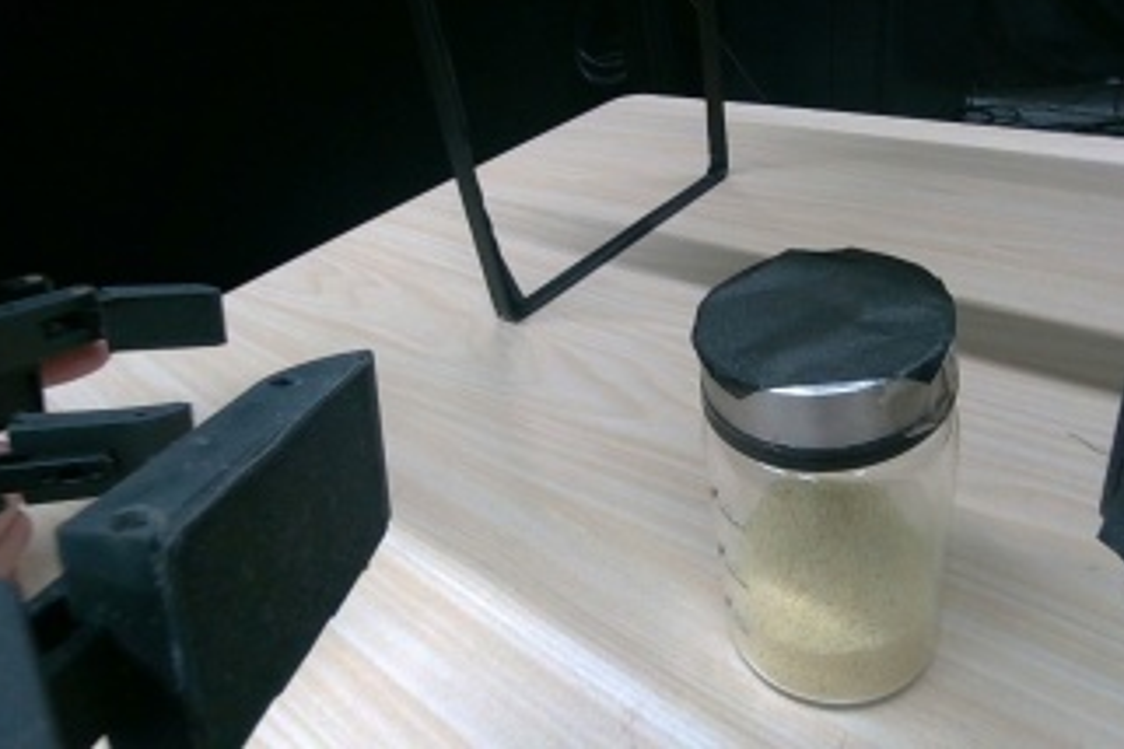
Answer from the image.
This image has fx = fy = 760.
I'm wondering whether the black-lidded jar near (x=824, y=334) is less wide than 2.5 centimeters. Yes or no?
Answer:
No
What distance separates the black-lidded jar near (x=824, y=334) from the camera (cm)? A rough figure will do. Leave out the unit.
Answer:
15
